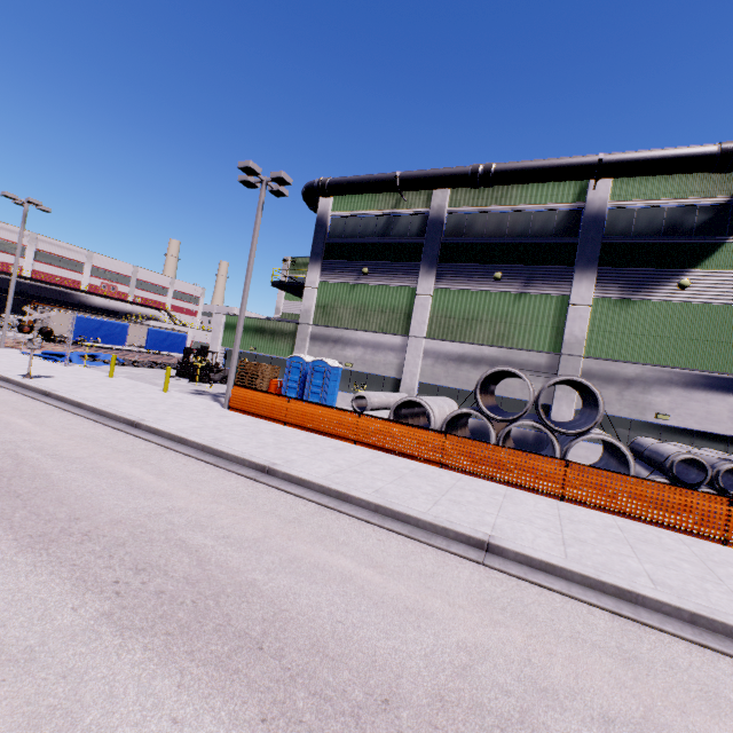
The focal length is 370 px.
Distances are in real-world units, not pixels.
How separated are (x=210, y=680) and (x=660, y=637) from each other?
223 inches

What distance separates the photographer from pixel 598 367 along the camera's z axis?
17.6 meters

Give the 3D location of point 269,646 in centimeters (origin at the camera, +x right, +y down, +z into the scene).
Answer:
(-97, 281, 367)

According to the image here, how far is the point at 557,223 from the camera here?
1897cm

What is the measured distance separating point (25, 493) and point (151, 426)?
4.55 metres

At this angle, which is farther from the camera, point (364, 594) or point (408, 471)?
point (408, 471)

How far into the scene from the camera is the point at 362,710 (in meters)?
3.15

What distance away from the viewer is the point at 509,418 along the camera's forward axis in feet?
43.1

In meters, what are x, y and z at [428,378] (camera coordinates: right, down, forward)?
(3.59, 0.69, 21.09)

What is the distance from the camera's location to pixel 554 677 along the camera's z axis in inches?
154

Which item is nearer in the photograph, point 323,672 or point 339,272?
point 323,672

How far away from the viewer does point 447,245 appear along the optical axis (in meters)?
21.2

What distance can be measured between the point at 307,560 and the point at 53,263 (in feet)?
251

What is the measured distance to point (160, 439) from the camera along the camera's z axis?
32.9 feet

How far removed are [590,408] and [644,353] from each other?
5.57 metres

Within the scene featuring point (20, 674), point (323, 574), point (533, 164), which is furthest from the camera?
point (533, 164)

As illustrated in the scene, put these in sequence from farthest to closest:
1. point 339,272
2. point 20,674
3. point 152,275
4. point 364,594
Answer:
point 152,275 → point 339,272 → point 364,594 → point 20,674

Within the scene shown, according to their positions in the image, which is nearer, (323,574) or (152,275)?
(323,574)

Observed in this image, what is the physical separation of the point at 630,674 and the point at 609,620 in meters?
1.08

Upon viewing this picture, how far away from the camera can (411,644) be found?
4.03 metres

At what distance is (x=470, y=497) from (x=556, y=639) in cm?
429

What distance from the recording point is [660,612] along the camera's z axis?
5.38 metres

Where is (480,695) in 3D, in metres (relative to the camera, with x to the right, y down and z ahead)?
(1.09, 3.15, 3.51)
